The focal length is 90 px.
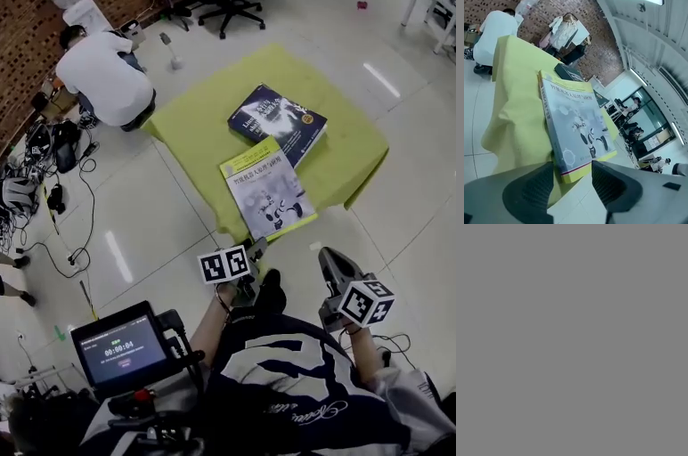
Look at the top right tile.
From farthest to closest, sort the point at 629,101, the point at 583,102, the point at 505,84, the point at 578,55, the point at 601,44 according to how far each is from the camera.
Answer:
the point at 629,101 > the point at 601,44 > the point at 578,55 > the point at 583,102 > the point at 505,84

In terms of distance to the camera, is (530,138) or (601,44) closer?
(530,138)

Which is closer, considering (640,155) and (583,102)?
(583,102)

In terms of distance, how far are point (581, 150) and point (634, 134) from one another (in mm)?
5082

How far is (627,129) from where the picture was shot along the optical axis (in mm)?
4656

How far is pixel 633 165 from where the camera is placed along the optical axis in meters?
2.917

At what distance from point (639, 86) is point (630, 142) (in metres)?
3.181

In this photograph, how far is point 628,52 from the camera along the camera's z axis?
312.3 cm

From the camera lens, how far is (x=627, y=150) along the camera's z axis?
11.085 feet

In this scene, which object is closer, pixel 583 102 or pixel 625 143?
pixel 583 102

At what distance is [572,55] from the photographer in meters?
1.852

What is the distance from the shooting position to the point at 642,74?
3.935 meters

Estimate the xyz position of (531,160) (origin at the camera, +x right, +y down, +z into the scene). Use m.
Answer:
(-0.056, 0.060, 0.090)

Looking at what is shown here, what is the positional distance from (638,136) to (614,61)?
4088 millimetres

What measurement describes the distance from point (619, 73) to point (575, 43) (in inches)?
153.54

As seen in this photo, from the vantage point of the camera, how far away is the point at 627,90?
4.625m

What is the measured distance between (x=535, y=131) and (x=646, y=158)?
6.057m

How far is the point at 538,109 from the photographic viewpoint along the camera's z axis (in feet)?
0.474

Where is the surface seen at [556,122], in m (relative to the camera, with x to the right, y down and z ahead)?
(-0.034, 0.018, 0.145)

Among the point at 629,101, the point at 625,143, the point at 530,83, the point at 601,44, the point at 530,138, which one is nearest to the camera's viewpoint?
the point at 530,138

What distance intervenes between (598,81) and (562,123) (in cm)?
435.9

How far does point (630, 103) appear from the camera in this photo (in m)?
4.665

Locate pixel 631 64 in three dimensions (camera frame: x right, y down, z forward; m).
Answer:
(2.934, -2.571, 3.895)
